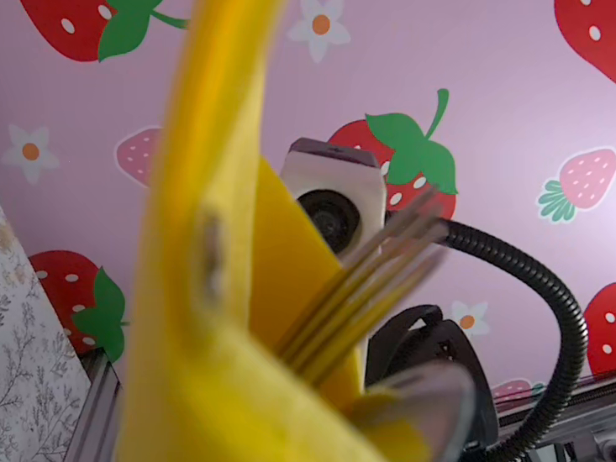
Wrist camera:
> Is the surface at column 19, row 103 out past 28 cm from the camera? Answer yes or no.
yes
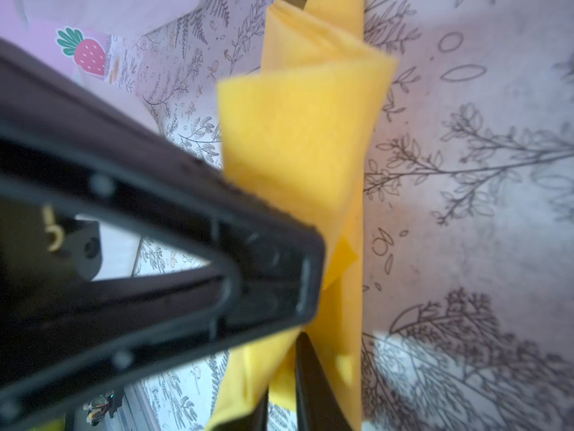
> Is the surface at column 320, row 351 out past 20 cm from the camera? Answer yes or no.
no
